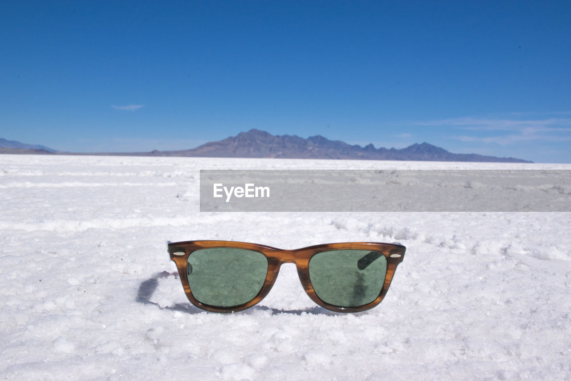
estimated depth of the green tinted lens at (226, 275) = 26.4 cm
the spot at pixel (320, 280) depth estimate = 26.6 cm
the spot at pixel (68, 325) z distance from camera = 24.1 cm
range to the sunglasses = 26.4 cm
